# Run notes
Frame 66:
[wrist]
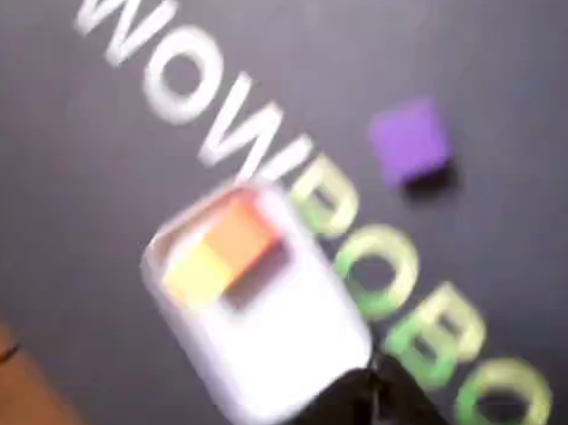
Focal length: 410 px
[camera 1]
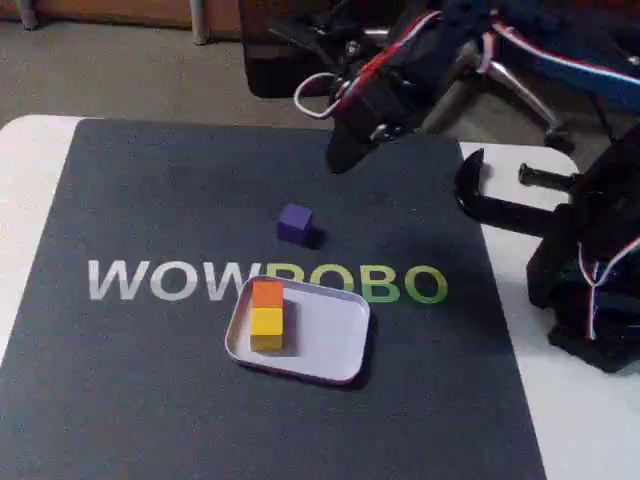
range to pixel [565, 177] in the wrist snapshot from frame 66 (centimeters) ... 16.0
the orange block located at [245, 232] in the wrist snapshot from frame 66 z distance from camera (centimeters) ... 18.2
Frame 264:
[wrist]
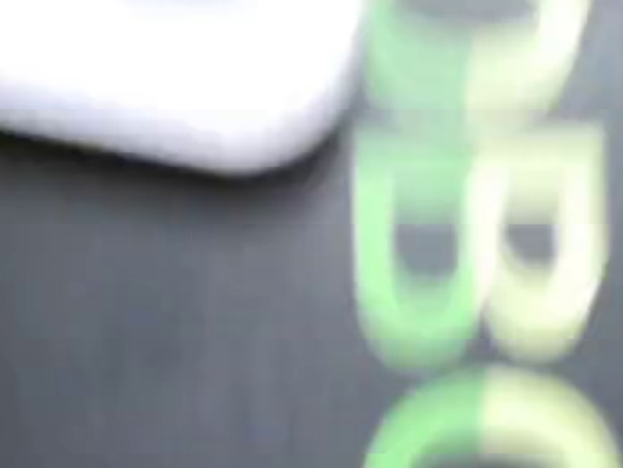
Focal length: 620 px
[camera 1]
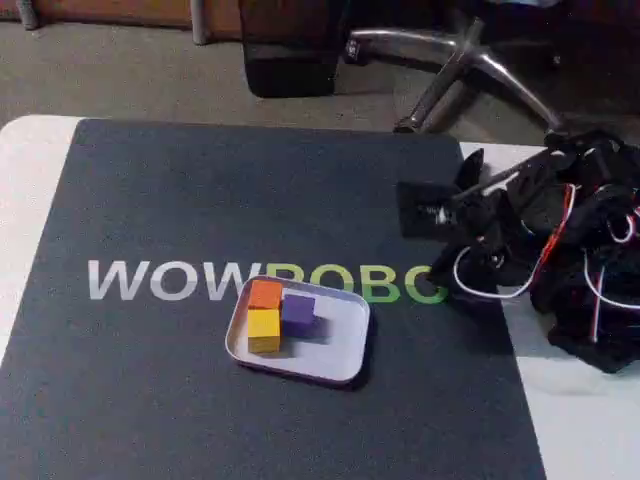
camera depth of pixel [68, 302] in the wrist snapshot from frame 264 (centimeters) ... 10.9
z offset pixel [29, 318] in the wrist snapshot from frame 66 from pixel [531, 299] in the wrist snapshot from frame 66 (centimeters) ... 7.2
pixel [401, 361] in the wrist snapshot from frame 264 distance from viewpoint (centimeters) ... 10.6
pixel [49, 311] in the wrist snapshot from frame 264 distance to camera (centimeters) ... 10.9
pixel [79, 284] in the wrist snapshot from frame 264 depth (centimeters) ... 11.0
